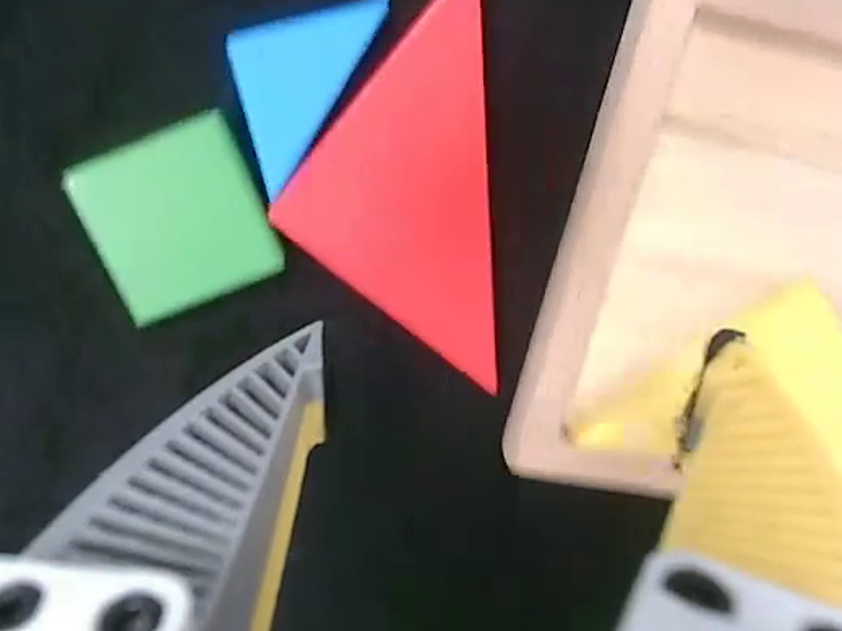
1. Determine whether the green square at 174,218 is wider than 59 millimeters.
No.
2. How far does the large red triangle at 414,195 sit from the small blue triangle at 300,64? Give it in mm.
Approximately 37 millimeters.
